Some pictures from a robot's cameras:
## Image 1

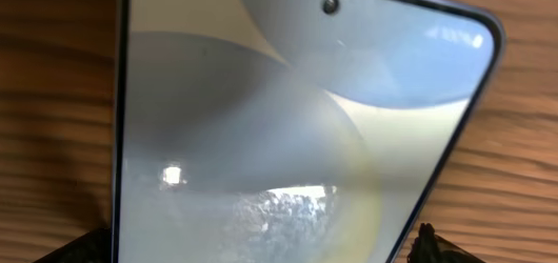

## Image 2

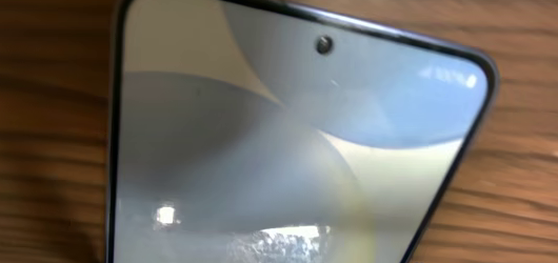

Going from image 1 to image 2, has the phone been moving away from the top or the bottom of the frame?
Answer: The top.
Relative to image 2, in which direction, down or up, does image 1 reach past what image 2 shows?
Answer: Down.
